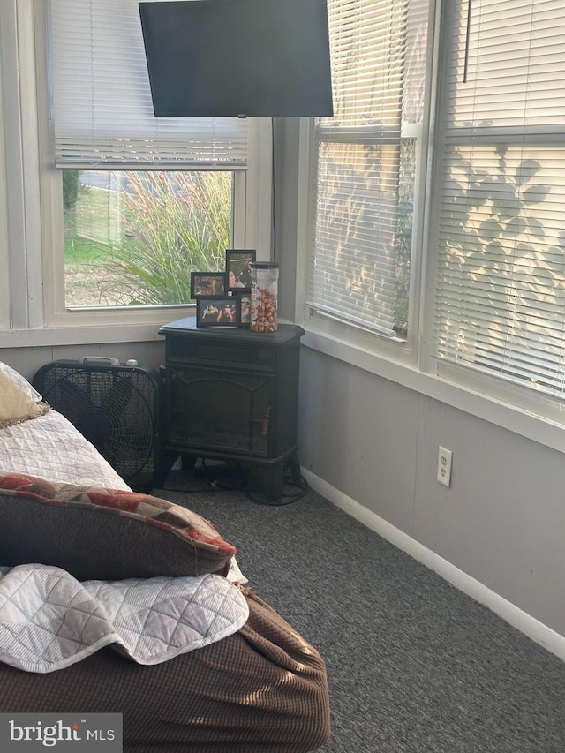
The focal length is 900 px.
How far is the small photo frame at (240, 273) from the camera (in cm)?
381.4
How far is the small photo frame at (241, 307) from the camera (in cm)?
376.4
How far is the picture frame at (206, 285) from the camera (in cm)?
380.9
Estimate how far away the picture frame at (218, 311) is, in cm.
375.8
